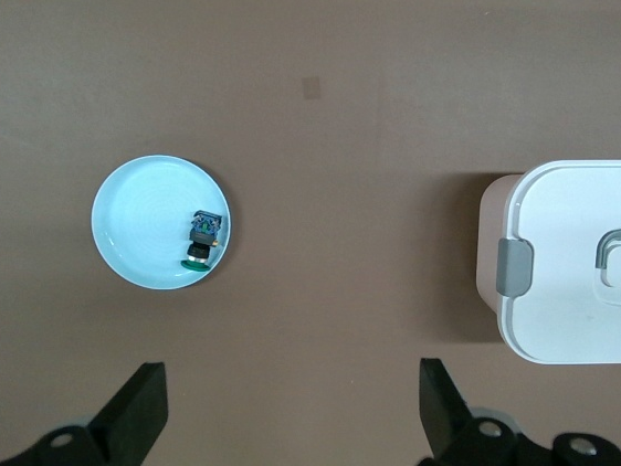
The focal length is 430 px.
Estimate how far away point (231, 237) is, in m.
0.606
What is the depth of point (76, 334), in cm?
60.9
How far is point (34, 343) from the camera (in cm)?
60.7
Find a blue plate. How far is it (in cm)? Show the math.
Pixel: (146, 203)
Endpoints: (92, 222), (230, 222)
Apparent size = 230 - 92 = 138 px
Real size ≈ 18.6 cm
Depth = focal length * real size / apparent size = 430 * 18.6 / 138 = 58.0 cm
